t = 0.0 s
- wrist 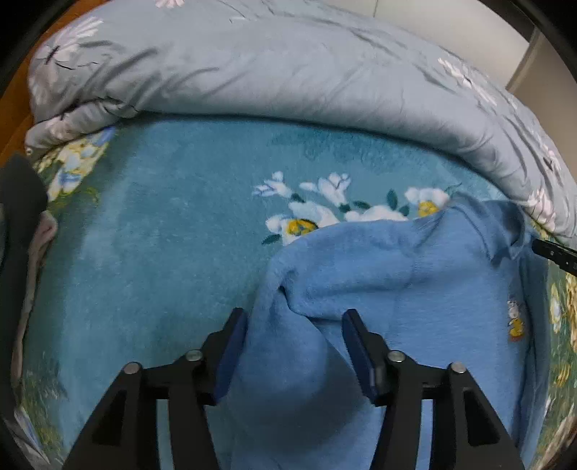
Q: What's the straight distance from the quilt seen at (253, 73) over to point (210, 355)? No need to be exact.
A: 0.27 meters
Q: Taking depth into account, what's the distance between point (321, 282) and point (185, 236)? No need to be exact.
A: 0.12 meters
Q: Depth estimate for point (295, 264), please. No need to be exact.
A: 0.14 meters
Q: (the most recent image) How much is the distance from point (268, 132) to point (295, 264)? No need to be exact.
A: 0.16 meters
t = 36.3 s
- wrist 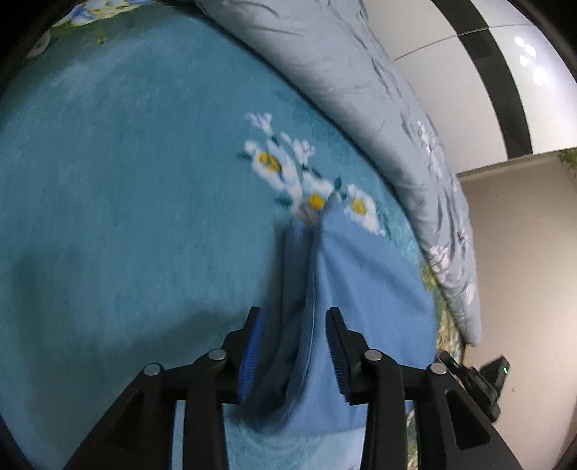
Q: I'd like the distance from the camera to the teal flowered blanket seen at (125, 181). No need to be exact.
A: 0.11 meters
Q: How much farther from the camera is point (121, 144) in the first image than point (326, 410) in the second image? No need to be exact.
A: 0.07 meters
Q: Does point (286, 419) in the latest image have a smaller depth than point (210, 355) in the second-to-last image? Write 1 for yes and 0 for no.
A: 0
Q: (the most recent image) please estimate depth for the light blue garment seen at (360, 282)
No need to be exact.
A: 0.20 meters
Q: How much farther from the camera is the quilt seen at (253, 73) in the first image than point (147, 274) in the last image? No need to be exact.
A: 0.07 meters
